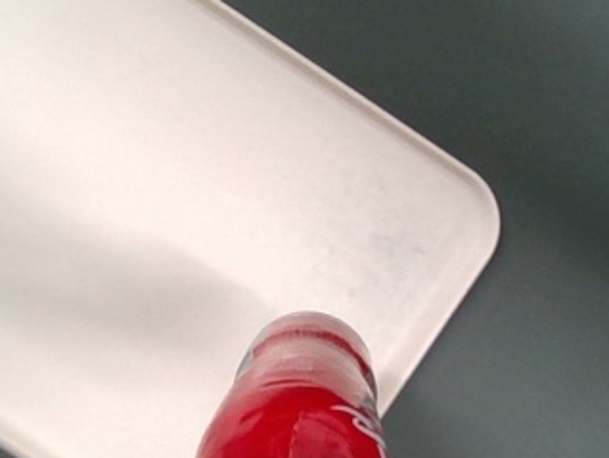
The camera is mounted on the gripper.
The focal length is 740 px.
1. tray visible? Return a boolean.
True
